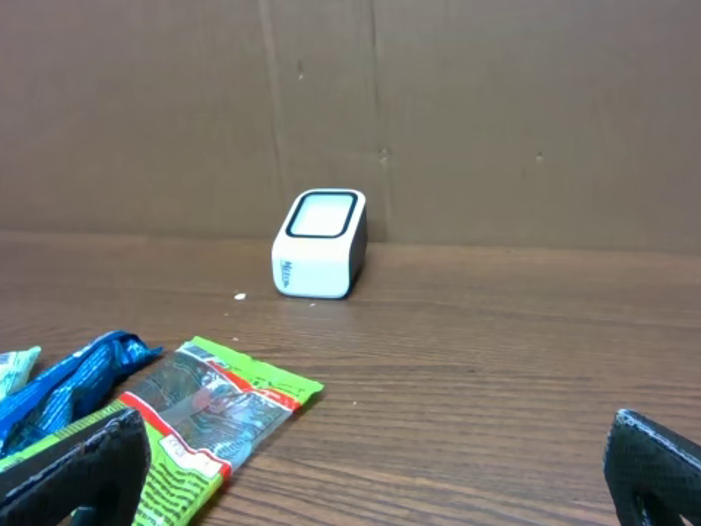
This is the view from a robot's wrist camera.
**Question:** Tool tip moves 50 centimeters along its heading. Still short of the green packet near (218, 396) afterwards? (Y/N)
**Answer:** N

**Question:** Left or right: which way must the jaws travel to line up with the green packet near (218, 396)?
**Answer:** Hmm, left.

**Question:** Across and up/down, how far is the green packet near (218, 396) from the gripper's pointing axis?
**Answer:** The gripper should go 12.1 centimeters left and 17.5 centimeters down.

